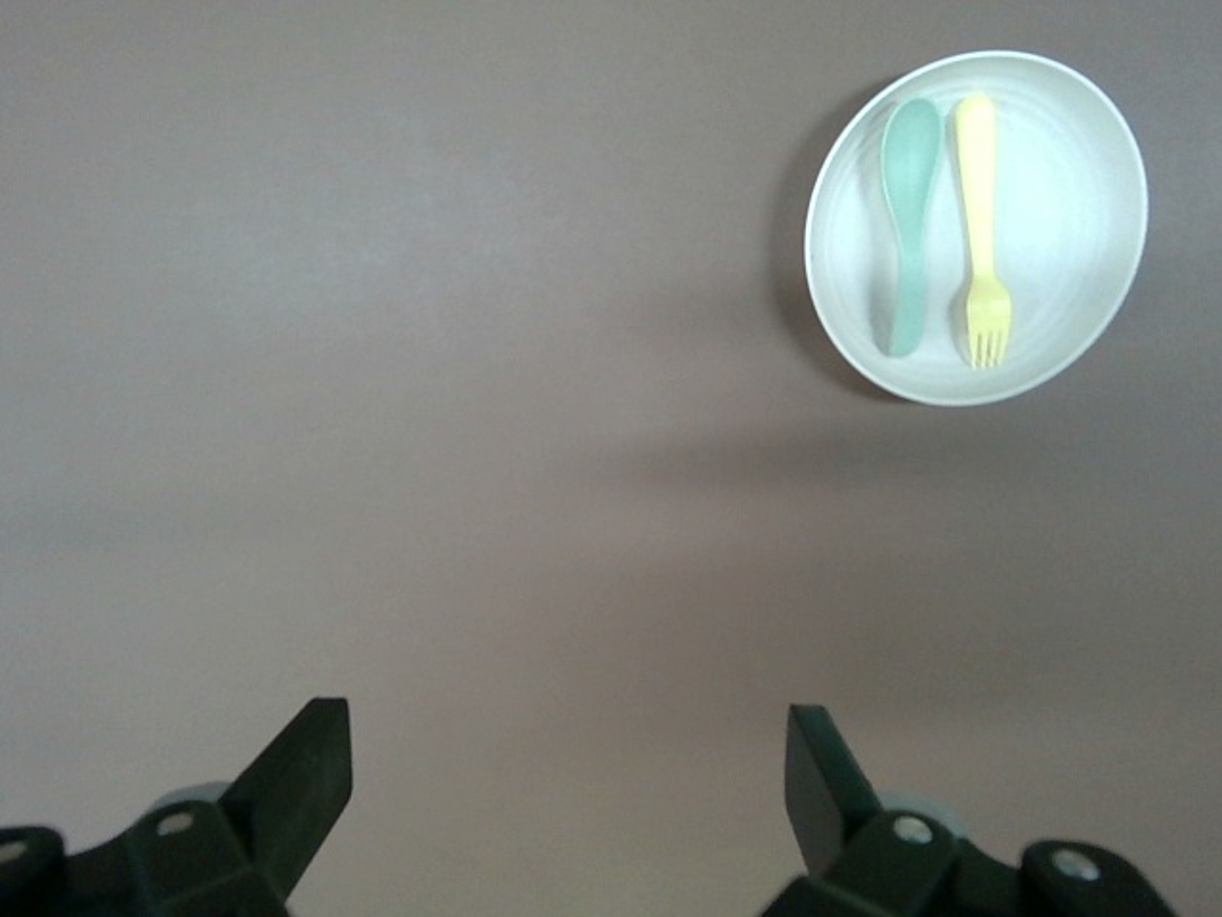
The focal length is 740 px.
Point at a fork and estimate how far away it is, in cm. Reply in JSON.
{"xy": [974, 113], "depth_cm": 43.1}
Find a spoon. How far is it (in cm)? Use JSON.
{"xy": [913, 128], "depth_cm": 42.8}
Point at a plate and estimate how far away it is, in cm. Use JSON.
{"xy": [1072, 172], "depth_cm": 44.5}
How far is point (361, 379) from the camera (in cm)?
48.4
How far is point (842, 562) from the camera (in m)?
0.512
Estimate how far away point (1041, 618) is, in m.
0.520
